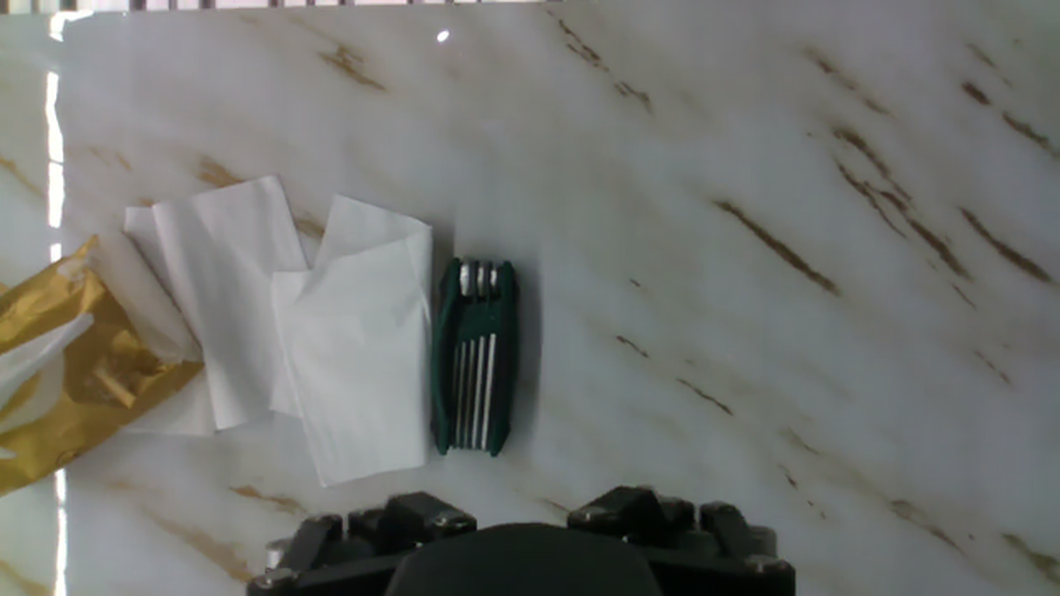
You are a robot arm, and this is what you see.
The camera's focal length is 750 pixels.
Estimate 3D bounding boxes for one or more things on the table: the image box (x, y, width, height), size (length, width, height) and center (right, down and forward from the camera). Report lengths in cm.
green folding hex key set: [431, 258, 87, 197]; [10.5, 4.6, 2.1]; [-3.1, 3.2, 42.4] cm

